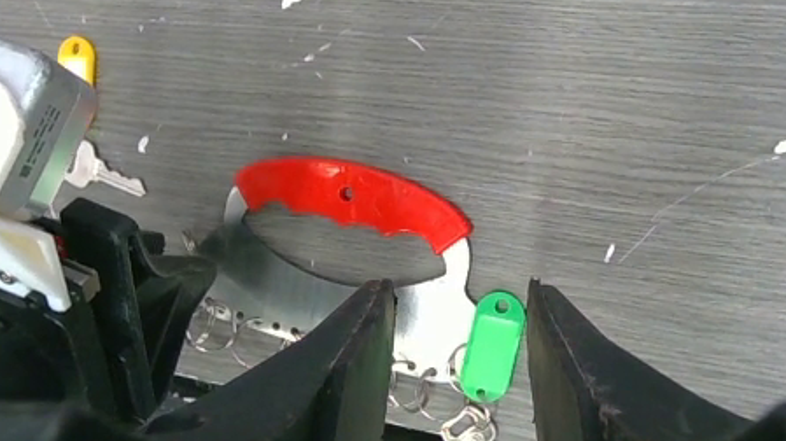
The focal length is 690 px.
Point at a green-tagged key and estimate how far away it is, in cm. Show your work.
Pixel: (499, 314)
Edge pixels: (480, 402), (505, 293)
Size in the image = √((505 − 480)² + (402 − 293)²) = 112 px
Physical size ≈ 5.0 cm
Depth = focal length × physical size / size in the image = 690 × 5.0 / 112 = 30.8 cm
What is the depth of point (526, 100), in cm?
29.4
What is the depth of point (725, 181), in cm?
27.6
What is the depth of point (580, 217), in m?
0.292
